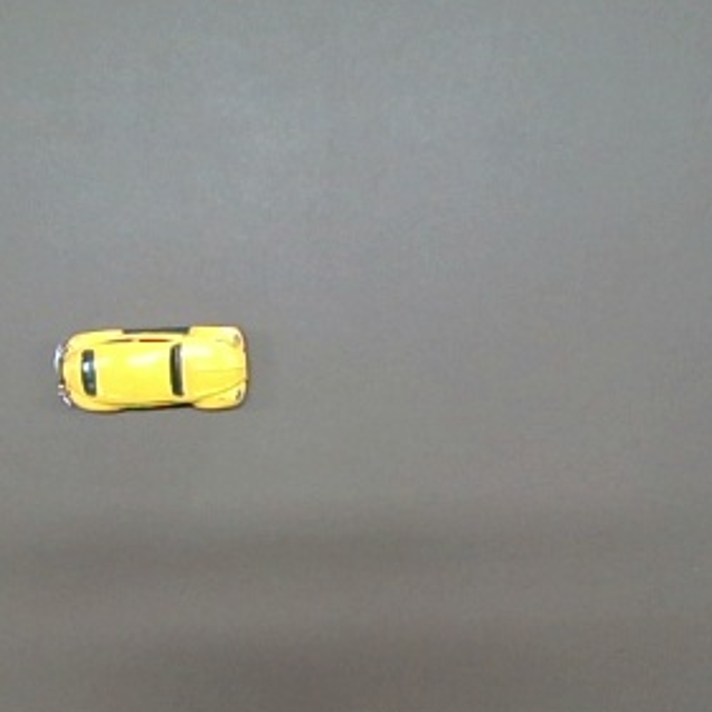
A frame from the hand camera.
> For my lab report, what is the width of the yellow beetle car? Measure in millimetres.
43 millimetres
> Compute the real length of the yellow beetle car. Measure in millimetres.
109 millimetres
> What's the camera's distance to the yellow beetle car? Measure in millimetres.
553 millimetres
